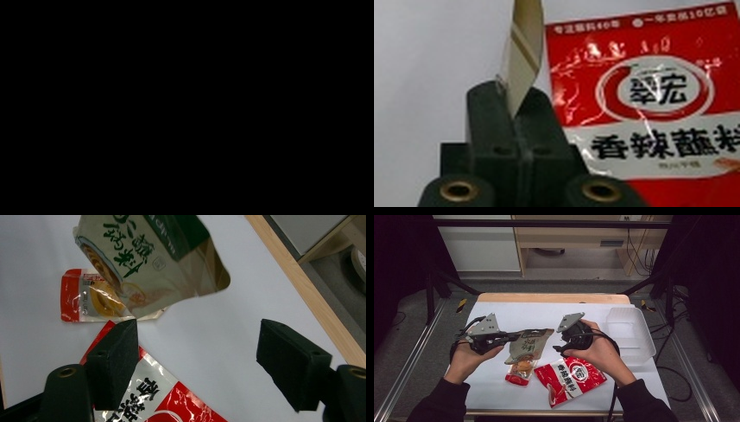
Compute the depth of the point at (569, 75) in camera coordinates. [cm]
approximately 38.2 cm
What's the camera depth reading for the point at (620, 17)? [cm]
approximately 40.6 cm
distance from camera to the point at (602, 123)? [cm]
approximately 35.6 cm
distance from camera to the point at (722, 139)? [cm]
approximately 34.3 cm
Looking at this photo, what's the depth of the point at (429, 71)? [cm]
approximately 39.0 cm
What distance is the point at (410, 61) from the camera at? [cm]
approximately 39.9 cm
Distance between the point at (602, 123) and the point at (722, 139) please
[cm]
approximately 8.0 cm
How far from the camera would you say the point at (658, 131) is? [cm]
approximately 34.7 cm
